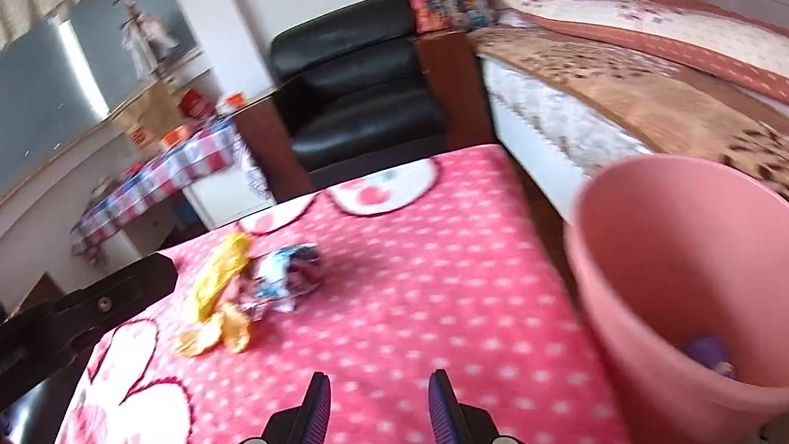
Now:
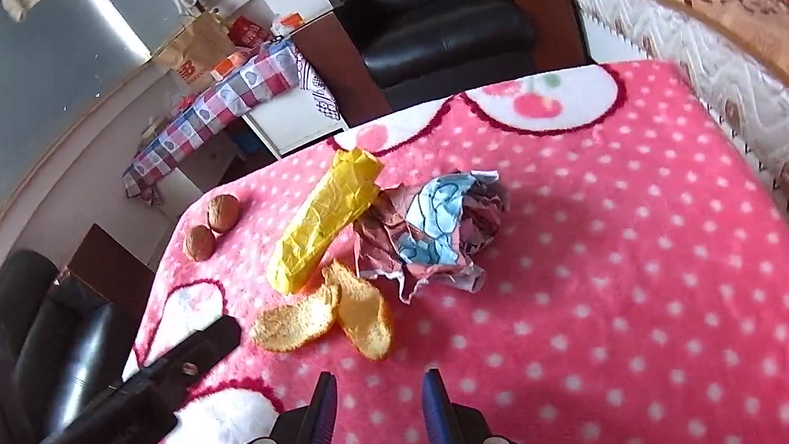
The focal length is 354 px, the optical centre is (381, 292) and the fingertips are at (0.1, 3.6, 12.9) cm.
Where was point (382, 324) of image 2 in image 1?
[246, 335]
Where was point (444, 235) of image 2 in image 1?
[279, 280]
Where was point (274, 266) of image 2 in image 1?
[190, 306]
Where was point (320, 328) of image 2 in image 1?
[213, 341]
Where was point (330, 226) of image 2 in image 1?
[220, 279]
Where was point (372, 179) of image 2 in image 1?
[246, 250]
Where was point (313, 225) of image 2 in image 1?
[211, 279]
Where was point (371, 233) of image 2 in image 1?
[244, 282]
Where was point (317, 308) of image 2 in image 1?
[213, 330]
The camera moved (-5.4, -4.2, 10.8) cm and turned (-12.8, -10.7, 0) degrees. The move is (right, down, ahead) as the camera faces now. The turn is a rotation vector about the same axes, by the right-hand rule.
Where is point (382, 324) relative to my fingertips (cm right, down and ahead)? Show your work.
In image 1: (246, 335)
Lens distortion: small
Without the rotation = (246, 335) rotated by (12.8, 10.7, 0) degrees = (318, 255)
Shift in y = 255 - 324 = -69 px
Pixels from centre = 255 - 292 = -37 px
Depth = (focal length × move down - pixels from centre × move ahead) / shift = (354 × (-4.2) - (-37) × 10.8) / (-69) = (-1486.8 - (-399.6)) / (-69) = -1087.2 / (-69) = 15.8 cm
Right of the camera = (x - centre x) × depth / focal length = (382 - 381) × 15.8 / 354 = 0.0 cm
Down from the camera = (y - centre y) × depth / focal length = (324 - 292) × 15.8 / 354 = 1.4 cm
From the fingertips = (right, down, depth) - fingertips = (0.0, 1.4, 15.8) - (0.1, 3.6, 12.9) = (-0.1, -2.2, 2.9) cm
Would the fingertips close on that exact spot? no
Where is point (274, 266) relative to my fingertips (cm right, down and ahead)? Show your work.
In image 1: (190, 306)
Lens distortion: significant, but it mostly cancels in the depth
Without the rotation = (190, 306) rotated by (12.8, 10.7, 0) degrees = (266, 228)
Shift in y = 228 - 266 = -38 px
Pixels from centre = 228 - 292 = -64 px
Depth = (focal length × move down - pixels from centre × move ahead) / shift = (354 × (-4.2) - (-64) × 10.8) / (-38) = (-1486.8 - (-691.2)) / (-38) = -795.6 / (-38) = 20.9 cm
Right of the camera ≈ -6.5 cm
Down from the camera ≈ -1.6 cm
From the fingertips = (right, down, depth) - fingertips = (-6.5, -1.6, 20.9) - (0.1, 3.6, 12.9) = (-6.6, -5.2, 8.0) cm
Would the fingertips close on that exact spot? no
